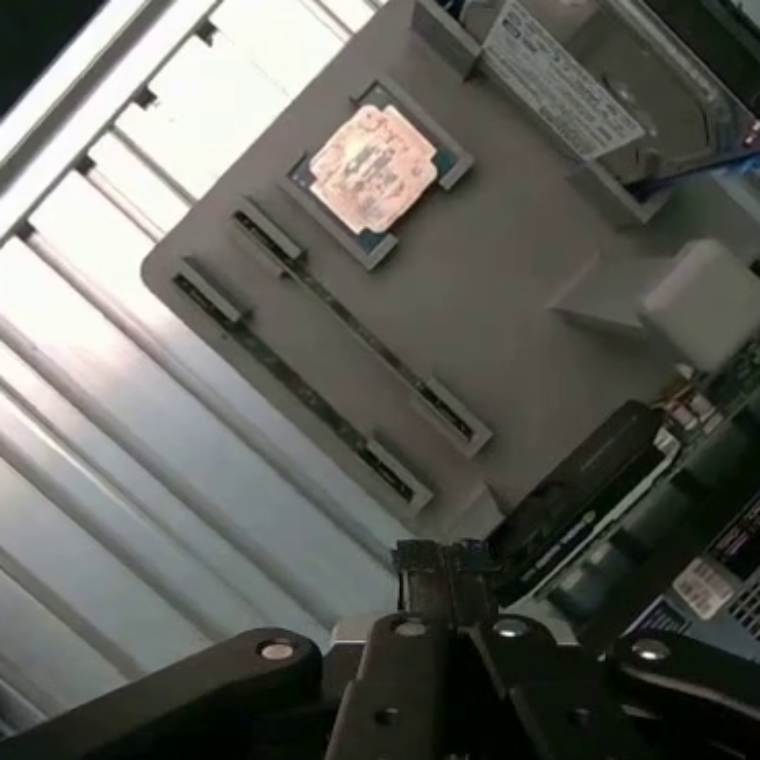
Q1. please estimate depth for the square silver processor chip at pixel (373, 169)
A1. 34.1 cm or so.

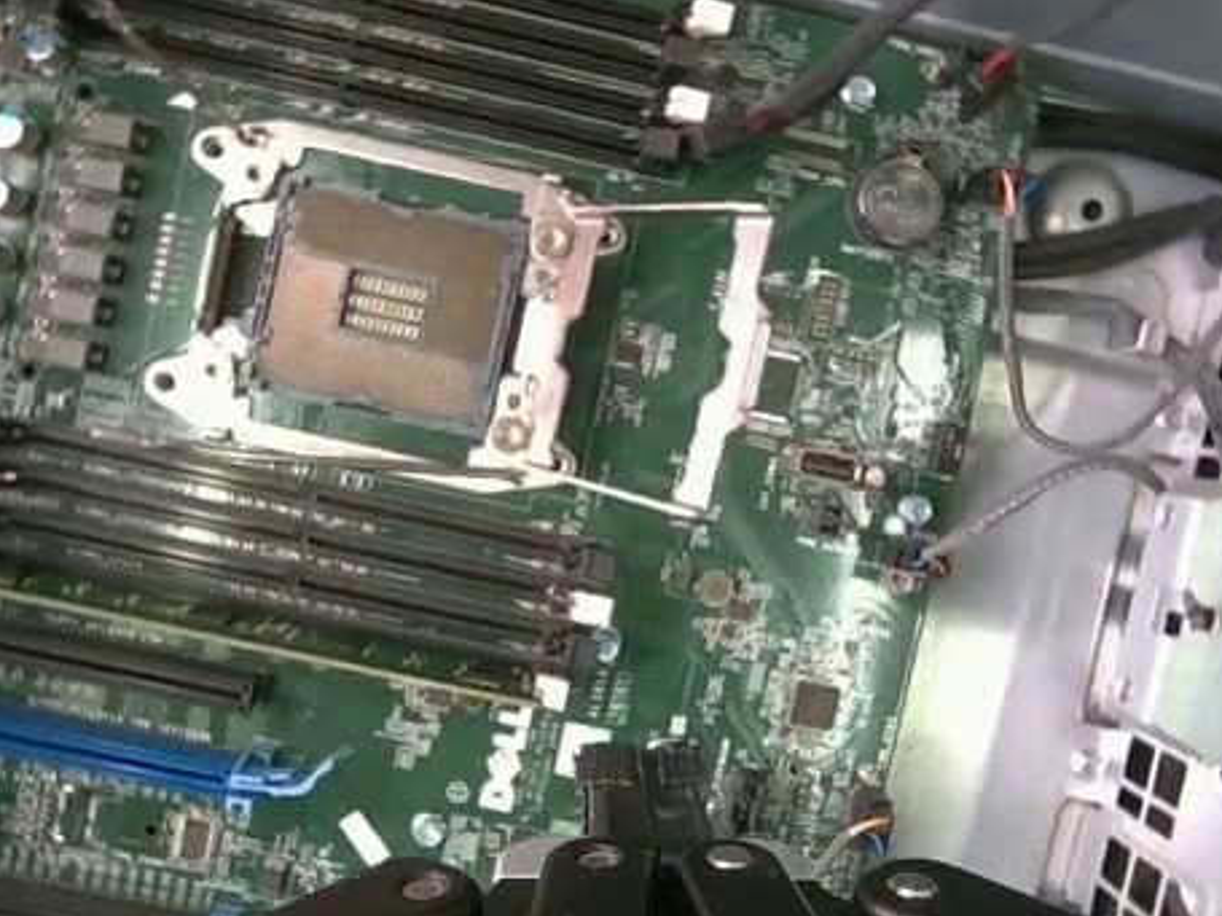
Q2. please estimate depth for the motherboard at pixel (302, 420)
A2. 25.1 cm or so.

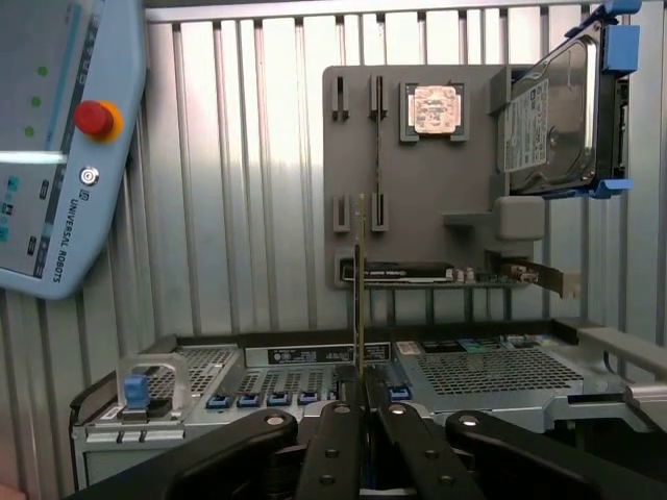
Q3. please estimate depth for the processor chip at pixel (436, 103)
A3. 38.1 cm or so.

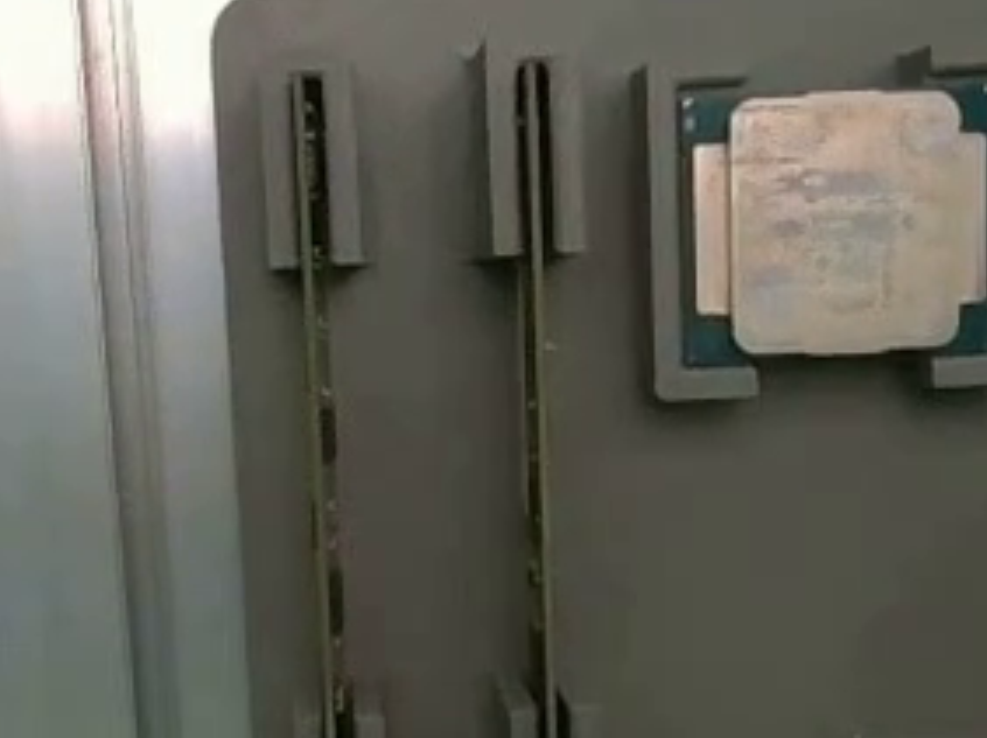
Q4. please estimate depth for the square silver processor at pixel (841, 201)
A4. 23.0 cm or so.

